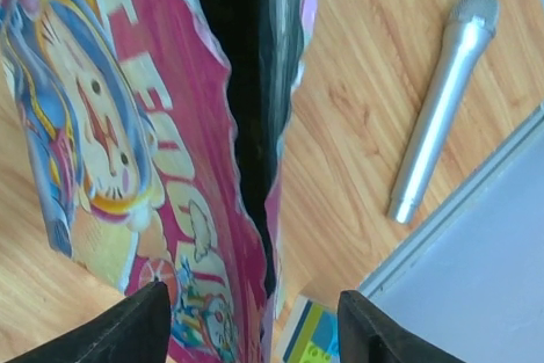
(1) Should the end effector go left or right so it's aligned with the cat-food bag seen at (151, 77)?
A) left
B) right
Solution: A)
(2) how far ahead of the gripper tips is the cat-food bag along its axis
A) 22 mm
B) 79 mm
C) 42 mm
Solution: C)
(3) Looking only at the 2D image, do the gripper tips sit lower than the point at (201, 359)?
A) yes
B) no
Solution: B)
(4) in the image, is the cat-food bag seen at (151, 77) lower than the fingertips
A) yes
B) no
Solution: B)
